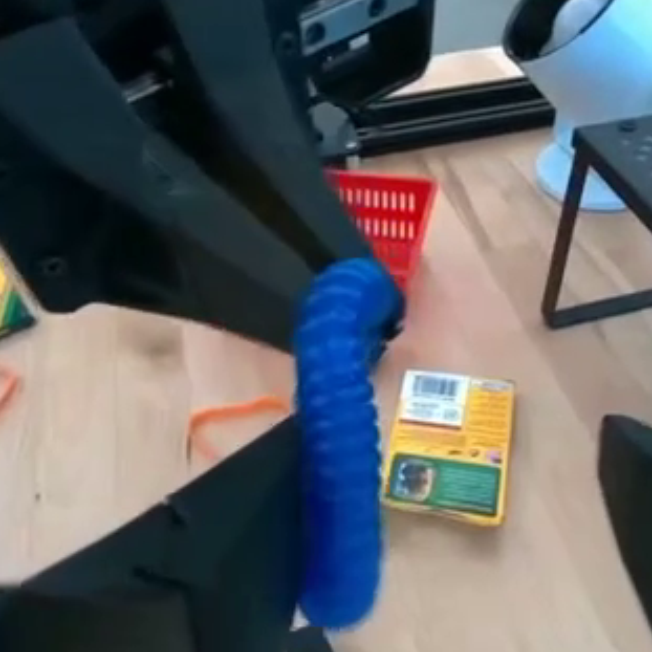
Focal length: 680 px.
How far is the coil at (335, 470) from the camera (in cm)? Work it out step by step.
Physical size ≈ 5.5 cm
Endpoints: (322, 625), (354, 259)
Apparent size = √((354 - 322)² + (625 - 259)²) = 367 px
Distance from the camera = focal length · physical size / apparent size = 680 · 5.5 / 367 = 10.2 cm
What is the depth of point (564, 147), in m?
0.613
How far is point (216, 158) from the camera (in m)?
0.135
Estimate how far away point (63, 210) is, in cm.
13.1
